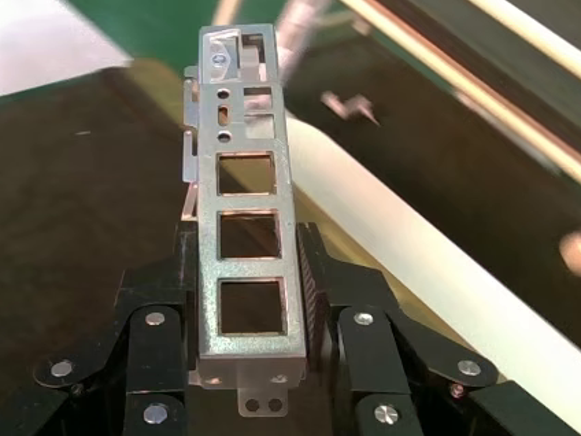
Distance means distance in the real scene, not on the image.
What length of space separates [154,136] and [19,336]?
20.2 centimetres

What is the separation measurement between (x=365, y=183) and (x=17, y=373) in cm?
38.8

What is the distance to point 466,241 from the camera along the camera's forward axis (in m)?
1.318

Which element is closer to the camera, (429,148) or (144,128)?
(144,128)

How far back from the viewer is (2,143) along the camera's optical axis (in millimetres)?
397

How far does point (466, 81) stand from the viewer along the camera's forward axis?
0.973m

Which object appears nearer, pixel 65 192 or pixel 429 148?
pixel 65 192

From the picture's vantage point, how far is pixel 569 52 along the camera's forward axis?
2.968 ft

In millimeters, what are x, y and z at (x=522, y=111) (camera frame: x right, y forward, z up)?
(343, 950, 158)

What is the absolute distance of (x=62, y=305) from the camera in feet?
1.118

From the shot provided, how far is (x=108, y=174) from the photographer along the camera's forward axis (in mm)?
420

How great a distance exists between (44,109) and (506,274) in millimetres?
1098

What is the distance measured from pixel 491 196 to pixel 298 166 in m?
1.007

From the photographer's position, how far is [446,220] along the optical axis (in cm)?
133.1

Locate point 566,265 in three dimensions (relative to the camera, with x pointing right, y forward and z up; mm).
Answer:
(622, 1444, -110)

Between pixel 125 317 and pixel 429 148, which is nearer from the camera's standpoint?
pixel 125 317

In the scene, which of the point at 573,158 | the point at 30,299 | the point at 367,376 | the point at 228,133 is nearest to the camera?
the point at 367,376

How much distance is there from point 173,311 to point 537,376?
1.638 ft

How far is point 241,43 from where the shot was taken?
21.1cm

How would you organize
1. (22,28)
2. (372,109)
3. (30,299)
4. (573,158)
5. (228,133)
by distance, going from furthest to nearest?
(372,109) → (573,158) → (22,28) → (30,299) → (228,133)

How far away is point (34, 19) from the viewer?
2.192 ft

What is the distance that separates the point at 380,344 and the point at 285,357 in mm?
35

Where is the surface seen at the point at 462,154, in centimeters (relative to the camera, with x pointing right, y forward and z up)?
(41.4, 153.4, 15.5)
